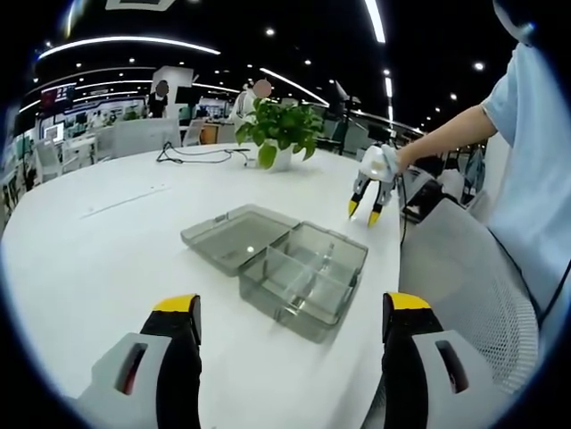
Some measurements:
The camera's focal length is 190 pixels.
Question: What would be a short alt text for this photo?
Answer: Open plastic case on white office table

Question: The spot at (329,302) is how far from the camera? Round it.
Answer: around 0.22 m

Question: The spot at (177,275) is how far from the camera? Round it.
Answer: around 0.21 m

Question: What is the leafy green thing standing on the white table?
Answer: It is a potted plant.

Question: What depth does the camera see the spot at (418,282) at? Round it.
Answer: around 0.26 m

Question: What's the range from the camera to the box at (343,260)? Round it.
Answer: around 0.29 m

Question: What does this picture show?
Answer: A wide-angle view from a gripper shows an open, clear plastic compartment case on a white table in an office, with a potted plant behind it and a person's arm with another gripper on the right.

